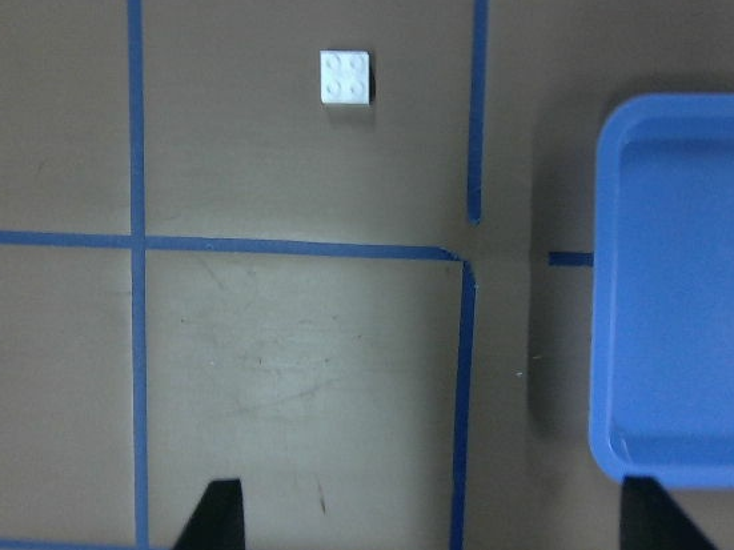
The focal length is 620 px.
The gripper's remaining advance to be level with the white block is 27 cm.
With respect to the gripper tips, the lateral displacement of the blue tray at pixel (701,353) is 21 cm to the right.
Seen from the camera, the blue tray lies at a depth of 44 cm.
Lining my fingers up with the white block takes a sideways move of 4 cm to the left.
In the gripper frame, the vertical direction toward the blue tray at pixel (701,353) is down.
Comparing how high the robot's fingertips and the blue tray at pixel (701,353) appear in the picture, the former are lower.
